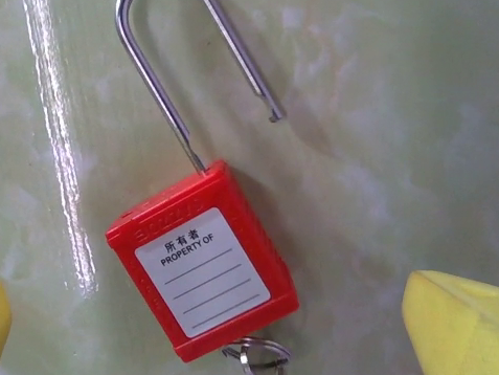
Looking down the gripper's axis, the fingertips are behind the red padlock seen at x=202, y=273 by 19 mm.
